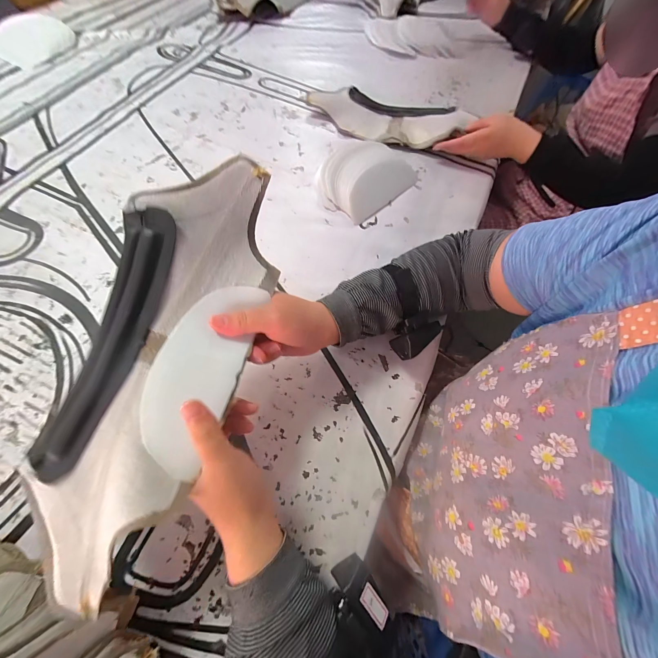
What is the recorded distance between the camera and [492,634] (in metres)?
0.195

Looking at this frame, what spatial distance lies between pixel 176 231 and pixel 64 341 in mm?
259

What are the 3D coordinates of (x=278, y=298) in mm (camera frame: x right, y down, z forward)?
(-50, -31, 282)

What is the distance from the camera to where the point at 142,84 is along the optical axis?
630mm

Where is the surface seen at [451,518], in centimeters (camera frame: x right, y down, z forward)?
(10.9, 16.9, 25.2)

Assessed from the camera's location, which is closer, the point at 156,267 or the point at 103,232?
the point at 156,267

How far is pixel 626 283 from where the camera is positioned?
0.686 ft

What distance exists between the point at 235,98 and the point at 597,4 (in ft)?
4.457

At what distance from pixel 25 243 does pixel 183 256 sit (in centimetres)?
37.8

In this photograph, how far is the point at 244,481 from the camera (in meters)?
0.226

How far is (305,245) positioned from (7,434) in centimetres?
43.2

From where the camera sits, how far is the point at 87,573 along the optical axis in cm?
20.4

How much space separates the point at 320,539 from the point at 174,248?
1.051 feet

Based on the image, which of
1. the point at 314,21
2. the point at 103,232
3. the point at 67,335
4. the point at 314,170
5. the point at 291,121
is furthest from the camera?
the point at 314,21

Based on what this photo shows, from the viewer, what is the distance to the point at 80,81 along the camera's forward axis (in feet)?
2.054

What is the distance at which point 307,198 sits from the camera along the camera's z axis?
497 mm

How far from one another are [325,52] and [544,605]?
1.087 m

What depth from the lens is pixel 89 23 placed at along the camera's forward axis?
727mm

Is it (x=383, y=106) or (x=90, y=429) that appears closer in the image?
(x=90, y=429)

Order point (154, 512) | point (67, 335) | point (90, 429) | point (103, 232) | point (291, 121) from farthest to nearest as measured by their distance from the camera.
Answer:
point (291, 121)
point (103, 232)
point (67, 335)
point (90, 429)
point (154, 512)

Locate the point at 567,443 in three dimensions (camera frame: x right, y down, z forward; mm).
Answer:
(173, 84, 206)

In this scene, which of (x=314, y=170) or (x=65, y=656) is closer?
(x=65, y=656)

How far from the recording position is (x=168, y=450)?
0.718 feet
